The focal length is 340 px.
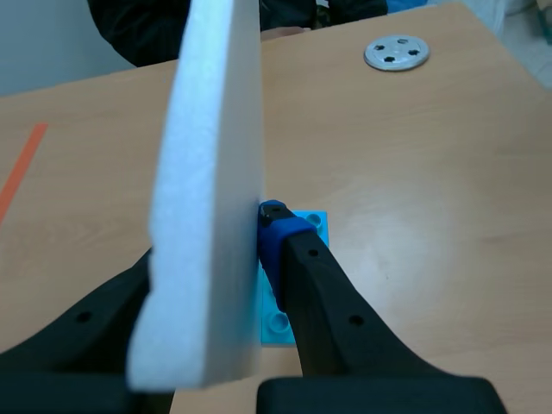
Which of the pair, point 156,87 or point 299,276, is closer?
point 299,276

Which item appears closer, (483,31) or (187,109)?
(187,109)

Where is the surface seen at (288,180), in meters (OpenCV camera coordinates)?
(0.007, -0.024, 0.331)

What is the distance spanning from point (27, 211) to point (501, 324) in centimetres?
45.4

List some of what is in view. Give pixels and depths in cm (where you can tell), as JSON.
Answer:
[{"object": "card", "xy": [207, 173], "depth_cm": 6.1}, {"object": "flat light-blue brick plate", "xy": [320, 222]}]

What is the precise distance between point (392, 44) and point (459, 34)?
8.8 cm

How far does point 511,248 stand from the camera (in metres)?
0.255

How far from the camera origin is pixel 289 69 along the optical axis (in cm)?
44.0

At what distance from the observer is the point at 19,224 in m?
0.353

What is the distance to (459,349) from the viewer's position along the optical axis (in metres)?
0.222

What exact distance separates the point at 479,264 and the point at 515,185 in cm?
8.6

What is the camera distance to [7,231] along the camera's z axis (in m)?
0.349

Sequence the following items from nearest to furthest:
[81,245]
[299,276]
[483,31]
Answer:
[299,276] < [81,245] < [483,31]

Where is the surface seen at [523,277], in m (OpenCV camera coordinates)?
(0.177, 0.052, 0.242)

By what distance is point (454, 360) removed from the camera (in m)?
0.218

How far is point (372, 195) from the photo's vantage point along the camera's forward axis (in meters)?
0.304

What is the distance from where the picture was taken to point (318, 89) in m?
0.407
